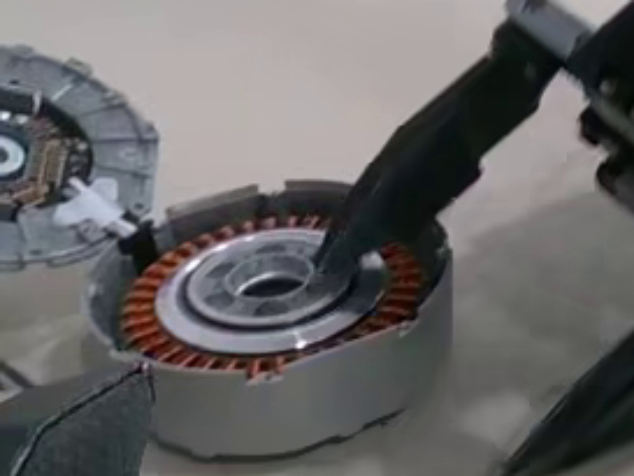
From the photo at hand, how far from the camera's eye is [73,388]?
0.09 meters

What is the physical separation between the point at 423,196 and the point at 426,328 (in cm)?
3.7

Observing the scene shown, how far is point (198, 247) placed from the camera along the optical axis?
252 mm

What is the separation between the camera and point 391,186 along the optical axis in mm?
229

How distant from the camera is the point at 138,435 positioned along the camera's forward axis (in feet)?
0.33

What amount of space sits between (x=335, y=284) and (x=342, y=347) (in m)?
0.03

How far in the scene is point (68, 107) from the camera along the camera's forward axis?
267 millimetres

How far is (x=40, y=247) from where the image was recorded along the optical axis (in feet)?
0.82

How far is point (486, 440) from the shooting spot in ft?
0.66

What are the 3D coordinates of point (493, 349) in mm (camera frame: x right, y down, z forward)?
(45, 29, 228)

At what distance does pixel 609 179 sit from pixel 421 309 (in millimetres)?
57

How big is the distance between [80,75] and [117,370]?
18.8 centimetres

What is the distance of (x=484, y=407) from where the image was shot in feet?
0.69

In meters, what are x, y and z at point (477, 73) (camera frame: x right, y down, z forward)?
(0.039, -0.040, 0.224)

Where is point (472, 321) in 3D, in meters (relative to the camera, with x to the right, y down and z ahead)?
(0.041, 0.023, 0.239)

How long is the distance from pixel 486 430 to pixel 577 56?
0.09 metres

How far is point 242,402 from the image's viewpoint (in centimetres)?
20.1

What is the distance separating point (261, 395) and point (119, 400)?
10.8cm
